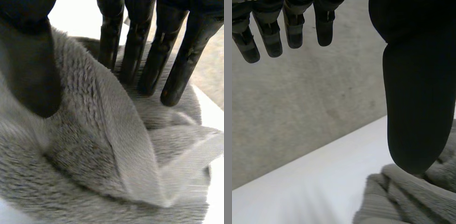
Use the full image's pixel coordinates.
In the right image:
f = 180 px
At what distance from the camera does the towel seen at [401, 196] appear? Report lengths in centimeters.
~28.1 cm
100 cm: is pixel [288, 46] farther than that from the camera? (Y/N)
N
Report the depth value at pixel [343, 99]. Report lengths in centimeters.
~73.1 cm
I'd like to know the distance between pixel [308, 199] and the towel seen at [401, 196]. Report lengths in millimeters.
~228 mm
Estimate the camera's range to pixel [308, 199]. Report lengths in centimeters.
~41.6 cm
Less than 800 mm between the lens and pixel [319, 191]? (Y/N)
Y
